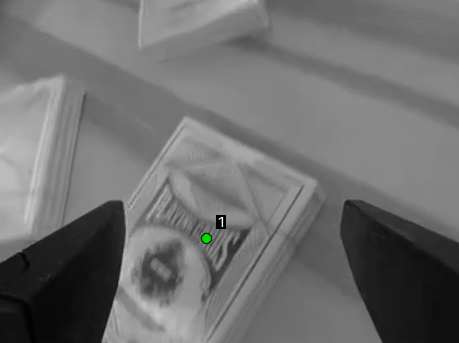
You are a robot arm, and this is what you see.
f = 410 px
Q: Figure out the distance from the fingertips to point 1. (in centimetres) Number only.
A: 4.9
